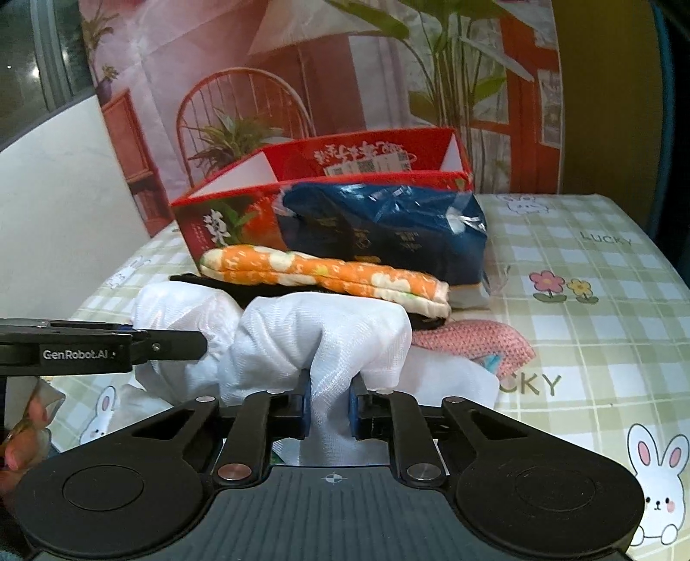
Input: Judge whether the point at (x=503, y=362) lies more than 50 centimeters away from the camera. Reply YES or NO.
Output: NO
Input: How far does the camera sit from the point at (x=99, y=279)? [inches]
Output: 41.1 inches
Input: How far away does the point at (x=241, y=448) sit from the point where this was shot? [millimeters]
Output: 65 millimeters
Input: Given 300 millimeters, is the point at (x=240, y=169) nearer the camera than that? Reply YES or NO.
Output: NO
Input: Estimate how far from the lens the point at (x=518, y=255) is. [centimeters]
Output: 33.8 centimeters
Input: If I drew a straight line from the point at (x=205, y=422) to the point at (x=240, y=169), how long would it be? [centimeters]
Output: 43.1 centimeters
